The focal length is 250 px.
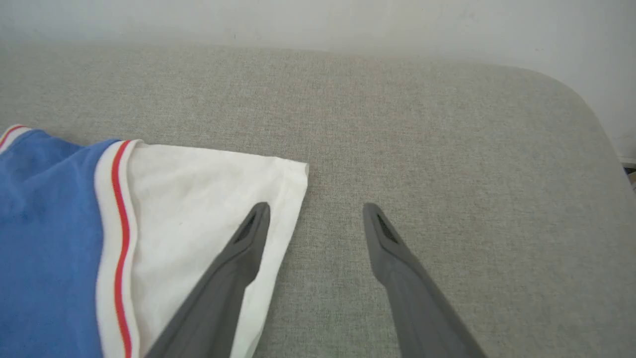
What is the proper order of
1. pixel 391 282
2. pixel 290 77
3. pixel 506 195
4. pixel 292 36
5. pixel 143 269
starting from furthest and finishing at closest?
1. pixel 292 36
2. pixel 290 77
3. pixel 506 195
4. pixel 143 269
5. pixel 391 282

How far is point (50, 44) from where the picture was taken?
0.263 m

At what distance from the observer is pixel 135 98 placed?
0.213 meters

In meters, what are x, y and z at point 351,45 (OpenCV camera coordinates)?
(0.053, -0.194, 0.357)

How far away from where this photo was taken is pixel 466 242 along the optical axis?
0.557ft

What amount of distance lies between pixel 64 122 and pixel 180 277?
0.575 feet

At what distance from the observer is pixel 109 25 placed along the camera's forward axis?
0.348 metres

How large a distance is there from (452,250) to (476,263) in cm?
1.8

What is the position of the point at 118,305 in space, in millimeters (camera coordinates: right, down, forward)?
(-108, 70, 132)

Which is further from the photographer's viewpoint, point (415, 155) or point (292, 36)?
point (292, 36)

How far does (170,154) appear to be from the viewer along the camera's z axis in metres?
0.181

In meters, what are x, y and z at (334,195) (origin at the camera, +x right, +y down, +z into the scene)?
(0.014, 0.012, 0.177)

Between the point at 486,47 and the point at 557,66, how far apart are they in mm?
127

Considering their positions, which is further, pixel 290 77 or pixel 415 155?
pixel 290 77

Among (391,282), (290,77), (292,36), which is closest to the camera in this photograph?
(391,282)

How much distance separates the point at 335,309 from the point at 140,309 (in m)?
0.111

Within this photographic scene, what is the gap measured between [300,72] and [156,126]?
0.138m

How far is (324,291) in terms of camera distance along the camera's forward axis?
0.486 feet

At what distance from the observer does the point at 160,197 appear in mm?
164

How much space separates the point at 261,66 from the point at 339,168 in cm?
13.9

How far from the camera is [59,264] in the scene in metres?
0.139

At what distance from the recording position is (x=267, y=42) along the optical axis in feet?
1.184

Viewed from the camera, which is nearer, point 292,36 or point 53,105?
point 53,105
